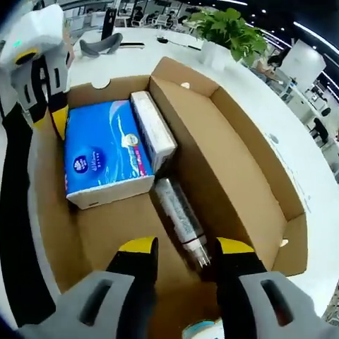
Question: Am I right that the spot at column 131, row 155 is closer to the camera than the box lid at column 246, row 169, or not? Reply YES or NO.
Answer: YES

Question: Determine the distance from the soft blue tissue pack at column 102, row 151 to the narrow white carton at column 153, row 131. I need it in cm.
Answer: 6.3 cm

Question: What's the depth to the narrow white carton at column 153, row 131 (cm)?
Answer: 16.9 cm

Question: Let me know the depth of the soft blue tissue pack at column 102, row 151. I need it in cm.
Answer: 14.5 cm

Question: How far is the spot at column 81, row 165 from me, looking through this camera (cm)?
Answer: 13.3 cm

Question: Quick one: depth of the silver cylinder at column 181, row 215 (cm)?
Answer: 16.1 cm

